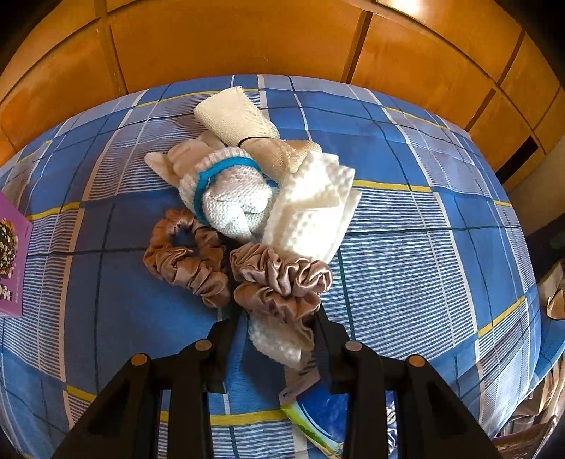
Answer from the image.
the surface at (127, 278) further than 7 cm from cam yes
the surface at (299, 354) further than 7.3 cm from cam yes
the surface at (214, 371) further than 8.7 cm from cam no
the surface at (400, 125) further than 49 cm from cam no
